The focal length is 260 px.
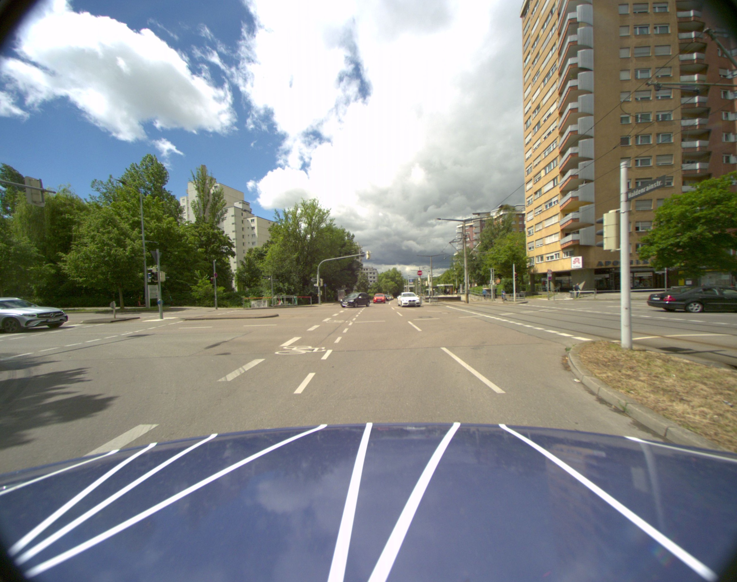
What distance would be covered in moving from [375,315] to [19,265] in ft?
94.1

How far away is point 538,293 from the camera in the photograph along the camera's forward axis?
45.5m

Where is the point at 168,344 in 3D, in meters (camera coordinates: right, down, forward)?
(-7.07, 1.78, 9.08)

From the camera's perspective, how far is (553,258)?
41.8 metres

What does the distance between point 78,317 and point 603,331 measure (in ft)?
101

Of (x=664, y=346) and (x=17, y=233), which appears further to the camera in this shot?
(x=17, y=233)

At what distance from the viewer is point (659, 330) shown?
9.06 m

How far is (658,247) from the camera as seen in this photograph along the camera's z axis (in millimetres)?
25226

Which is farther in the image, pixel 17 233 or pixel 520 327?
pixel 17 233

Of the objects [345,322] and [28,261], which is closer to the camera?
[345,322]

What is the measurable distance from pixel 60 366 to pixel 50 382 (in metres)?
1.80

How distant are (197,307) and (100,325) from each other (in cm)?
1244

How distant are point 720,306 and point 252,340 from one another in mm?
22459

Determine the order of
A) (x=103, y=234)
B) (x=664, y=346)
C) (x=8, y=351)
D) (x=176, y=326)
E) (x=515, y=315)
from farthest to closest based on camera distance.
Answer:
(x=103, y=234) → (x=515, y=315) → (x=176, y=326) → (x=8, y=351) → (x=664, y=346)

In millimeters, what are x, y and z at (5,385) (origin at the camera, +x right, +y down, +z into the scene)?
(-7409, 1857, 5259)

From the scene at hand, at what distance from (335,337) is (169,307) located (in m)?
21.1

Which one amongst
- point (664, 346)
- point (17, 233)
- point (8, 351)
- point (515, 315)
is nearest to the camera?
point (664, 346)

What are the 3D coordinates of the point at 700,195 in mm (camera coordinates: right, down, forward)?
(29179, -8703, 22847)

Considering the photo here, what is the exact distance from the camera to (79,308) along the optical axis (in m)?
25.5

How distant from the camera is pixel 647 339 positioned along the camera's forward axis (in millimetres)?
7649

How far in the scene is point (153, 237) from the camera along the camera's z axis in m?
27.0

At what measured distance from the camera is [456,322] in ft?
41.4

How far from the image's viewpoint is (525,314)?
15.6 m
